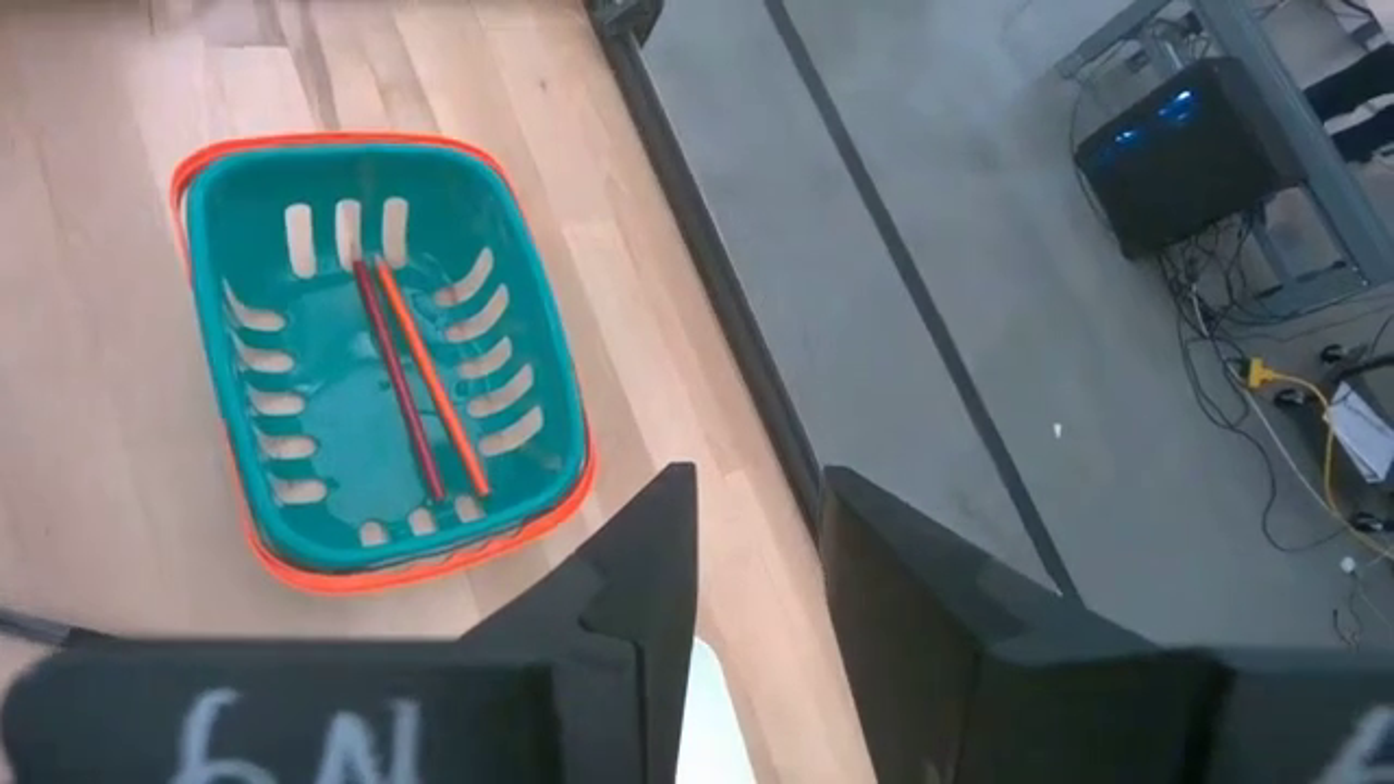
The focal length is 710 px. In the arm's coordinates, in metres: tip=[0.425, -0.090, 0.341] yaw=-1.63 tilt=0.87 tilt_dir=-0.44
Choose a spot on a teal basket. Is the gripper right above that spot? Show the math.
Teal basket: at (297, 207)
Going straight down, the gripper lands at: (461, 655)
Offset right in the image ≈ -0.130 m
Offset up in the image ≈ 0.226 m
Image right, in the arm's axes = (cos(yaw), sin(yaw)) = (cos(-1.63), sin(-1.63)) = (-0.059, -0.998)
Image up, in the arm's axes = (-sin(yaw), cos(yaw)) = (0.998, -0.059)
Move = offset right × image right + offset up × image up = -0.130 × (-0.059, -0.998) + 0.226 × (0.998, -0.059) = (0.233, 0.116) m
Target = tip + move = (0.425, -0.090) + (0.233, 0.116) = (0.658, 0.026) m
Length of the move = √(0.233² + 0.116²) = 0.260 m
Lined up (within 0.02 m)? 0.260 ≥ 0.02, so no
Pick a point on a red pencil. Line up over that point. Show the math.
Red pencil: at (360, 268)
Going straight down, the gripper lands at: (461, 655)
Offset right in the image ≈ -0.095 m
Offset up in the image ≈ 0.224 m
Image right, in the arm's axes = (cos(yaw), sin(yaw)) = (cos(-1.63), sin(-1.63)) = (-0.059, -0.998)
Image up, in the arm's axes = (-sin(yaw), cos(yaw)) = (0.998, -0.059)
Move = offset right × image right + offset up × image up = -0.095 × (-0.059, -0.998) + 0.224 × (0.998, -0.059) = (0.229, 0.082) m
Target = tip + move = (0.425, -0.090) + (0.229, 0.082) = (0.654, -0.008) m
Length of the move = √(0.229² + 0.082²) = 0.243 m
Lined up already (within 0.02 m)? 0.243 ≥ 0.02, so no
